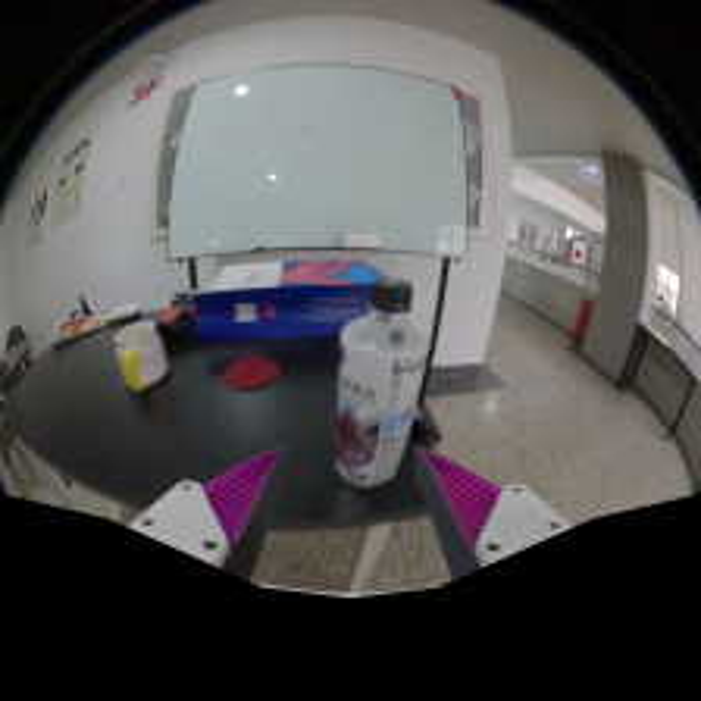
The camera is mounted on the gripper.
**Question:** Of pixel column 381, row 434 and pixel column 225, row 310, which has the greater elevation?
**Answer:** It's pixel column 381, row 434.

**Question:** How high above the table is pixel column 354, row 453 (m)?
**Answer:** It's 0.053 metres up.

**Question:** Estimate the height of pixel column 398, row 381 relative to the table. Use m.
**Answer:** Its height is 0.130 metres.

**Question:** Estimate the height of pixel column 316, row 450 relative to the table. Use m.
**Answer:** Its height is 0.000 metres.

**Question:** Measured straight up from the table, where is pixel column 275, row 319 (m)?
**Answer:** It's 0.041 metres up.

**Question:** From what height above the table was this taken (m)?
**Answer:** The camera is at 0.231 metres.

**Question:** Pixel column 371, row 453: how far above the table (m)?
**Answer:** Its height is 0.058 metres.

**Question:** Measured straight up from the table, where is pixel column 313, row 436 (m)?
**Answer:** Its height is 0.000 metres.

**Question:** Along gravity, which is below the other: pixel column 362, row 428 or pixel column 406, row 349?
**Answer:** Pixel column 362, row 428 is lower.

